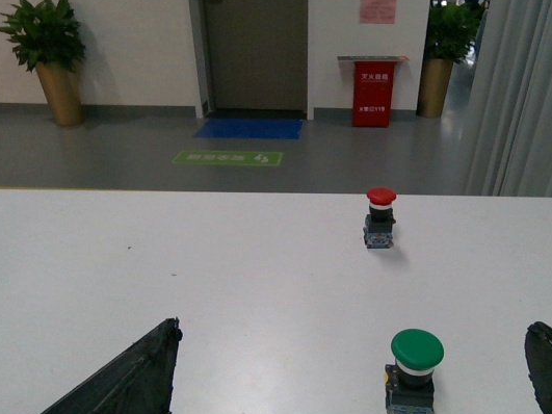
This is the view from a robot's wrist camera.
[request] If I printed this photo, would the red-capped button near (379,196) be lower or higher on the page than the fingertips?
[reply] In the photo, the red-capped button near (379,196) appears higher than the fingertips.
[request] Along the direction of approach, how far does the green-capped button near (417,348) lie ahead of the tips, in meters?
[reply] 0.140 meters along the approach axis.
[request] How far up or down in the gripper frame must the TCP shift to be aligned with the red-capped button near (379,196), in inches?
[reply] You'd move 5.7 inches down.
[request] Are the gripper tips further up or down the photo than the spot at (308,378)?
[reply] The gripper tips are further up in the photo.
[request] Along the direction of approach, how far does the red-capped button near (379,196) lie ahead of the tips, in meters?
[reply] 0.408 meters along the approach axis.
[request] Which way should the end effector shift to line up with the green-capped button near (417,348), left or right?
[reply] My answer: right.
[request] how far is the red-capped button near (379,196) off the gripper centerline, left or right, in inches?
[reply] That's 3.1 inches to the right.
